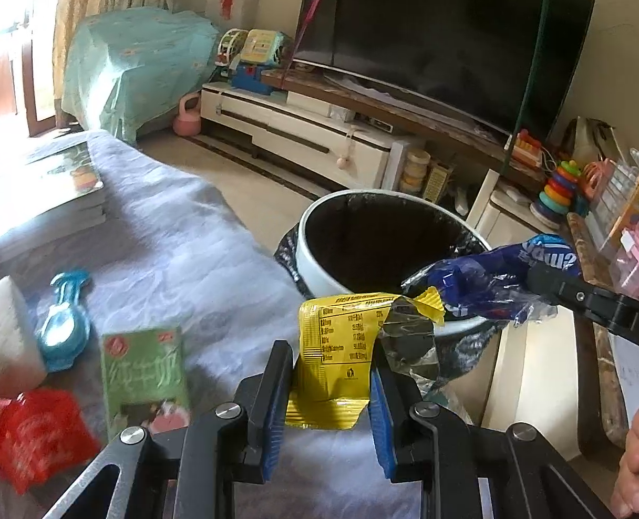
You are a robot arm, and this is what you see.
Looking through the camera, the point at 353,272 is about 37.8 centimeters away.
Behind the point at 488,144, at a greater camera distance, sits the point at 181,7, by 71.7 centimeters.
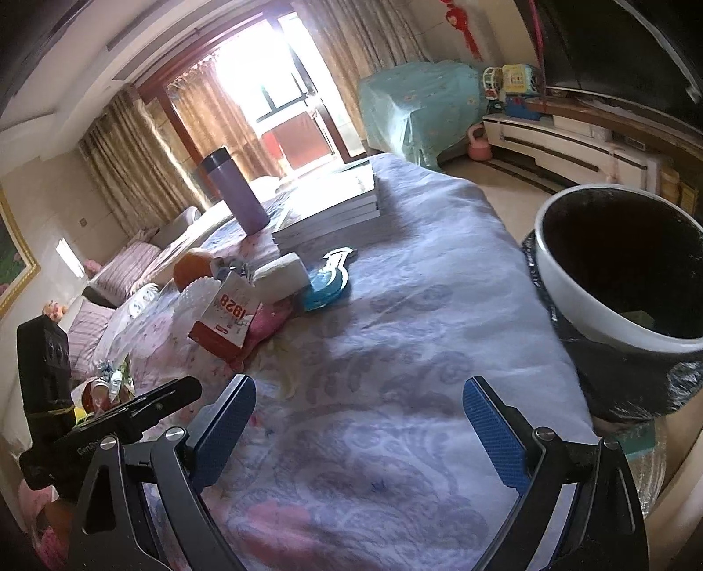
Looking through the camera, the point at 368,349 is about 18.2 centimeters away.
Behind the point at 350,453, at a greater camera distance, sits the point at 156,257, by 173.2 centimeters.
